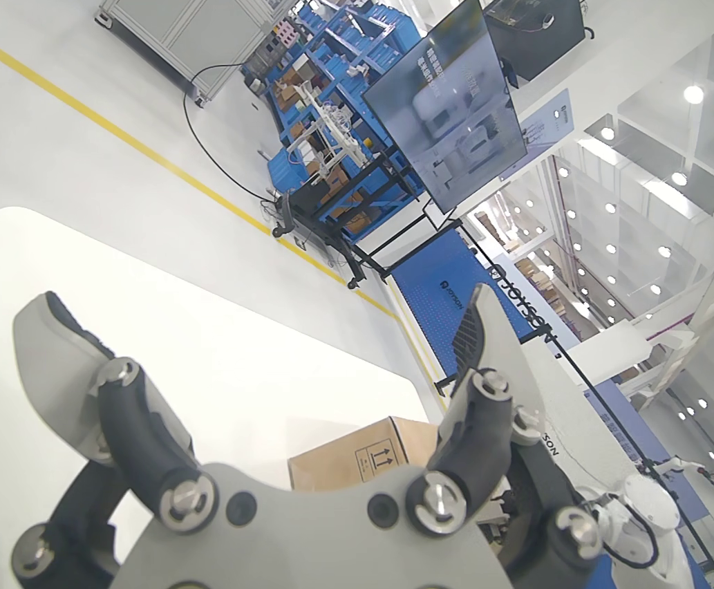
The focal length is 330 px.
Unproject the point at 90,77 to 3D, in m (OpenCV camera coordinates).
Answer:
(-1.443, -1.184, 1.512)

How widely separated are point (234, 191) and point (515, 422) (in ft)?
8.06

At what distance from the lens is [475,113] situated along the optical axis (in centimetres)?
228.2

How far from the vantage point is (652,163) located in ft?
14.13

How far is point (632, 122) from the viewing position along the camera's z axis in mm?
4102

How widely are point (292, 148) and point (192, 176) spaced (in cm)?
146.8

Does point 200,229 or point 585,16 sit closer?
point 200,229

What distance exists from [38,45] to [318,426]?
2.21m

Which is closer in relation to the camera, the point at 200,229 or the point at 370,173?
the point at 200,229

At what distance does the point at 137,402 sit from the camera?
71 mm

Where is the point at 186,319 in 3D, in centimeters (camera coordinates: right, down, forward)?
(-22.5, 3.4, 41.4)

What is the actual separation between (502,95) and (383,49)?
2059 millimetres

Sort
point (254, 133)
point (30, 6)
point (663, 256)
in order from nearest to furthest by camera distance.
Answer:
point (30, 6) < point (254, 133) < point (663, 256)

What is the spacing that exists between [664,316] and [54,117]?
6775 millimetres

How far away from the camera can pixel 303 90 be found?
12.813 feet

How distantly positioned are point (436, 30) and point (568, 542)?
7.577 ft

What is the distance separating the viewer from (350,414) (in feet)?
2.08

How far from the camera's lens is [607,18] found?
287.7 cm

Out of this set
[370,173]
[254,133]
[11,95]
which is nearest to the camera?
[11,95]

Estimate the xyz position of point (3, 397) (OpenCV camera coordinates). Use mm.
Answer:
(-264, 80, 208)

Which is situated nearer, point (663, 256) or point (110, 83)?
point (110, 83)

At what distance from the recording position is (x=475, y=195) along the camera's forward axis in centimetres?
362.9

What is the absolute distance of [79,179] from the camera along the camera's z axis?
1.14 metres
